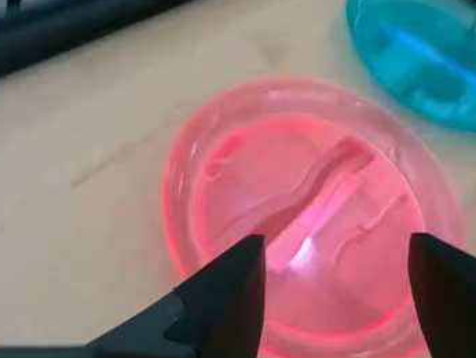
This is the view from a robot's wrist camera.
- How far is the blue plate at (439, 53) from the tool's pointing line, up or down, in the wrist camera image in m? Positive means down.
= -0.033
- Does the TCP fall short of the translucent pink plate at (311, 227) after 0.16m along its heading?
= no
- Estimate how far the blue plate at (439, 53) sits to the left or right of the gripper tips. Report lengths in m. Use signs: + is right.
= 0.099
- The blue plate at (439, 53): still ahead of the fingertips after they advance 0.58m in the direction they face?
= no
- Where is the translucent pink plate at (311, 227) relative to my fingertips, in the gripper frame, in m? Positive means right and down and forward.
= -0.002, 0.041, 0.102
